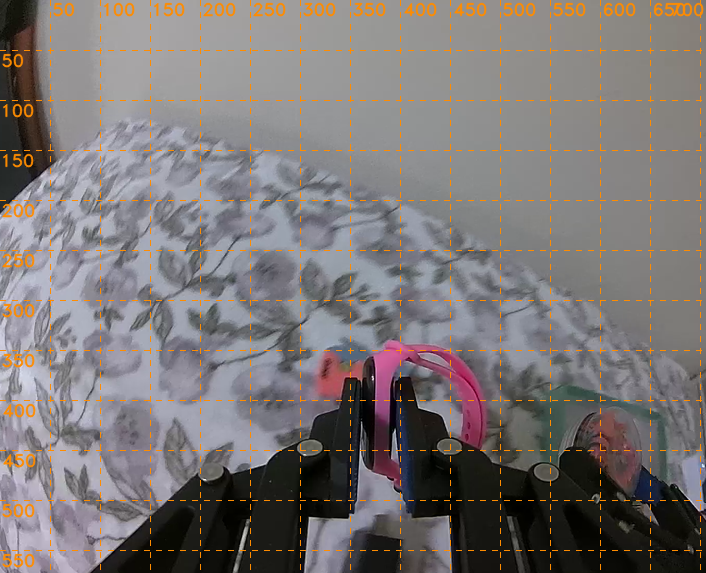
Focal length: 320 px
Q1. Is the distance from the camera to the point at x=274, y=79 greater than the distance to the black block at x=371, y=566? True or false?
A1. True.

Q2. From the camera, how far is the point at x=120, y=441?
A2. Roughly 0.177 m.

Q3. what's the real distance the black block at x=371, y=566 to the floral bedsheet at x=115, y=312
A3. Roughly 0.296 m.

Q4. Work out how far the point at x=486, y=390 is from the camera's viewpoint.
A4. Roughly 0.269 m.

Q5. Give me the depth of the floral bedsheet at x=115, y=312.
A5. Roughly 0.240 m.

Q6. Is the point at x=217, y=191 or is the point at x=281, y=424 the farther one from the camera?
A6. The point at x=217, y=191.

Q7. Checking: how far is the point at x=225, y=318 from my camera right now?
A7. Roughly 0.264 m.

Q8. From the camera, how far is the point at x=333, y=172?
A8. Roughly 0.430 m.

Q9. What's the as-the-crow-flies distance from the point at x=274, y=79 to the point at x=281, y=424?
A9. Roughly 0.428 m.

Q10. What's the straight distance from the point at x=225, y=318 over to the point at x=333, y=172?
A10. Roughly 0.265 m.

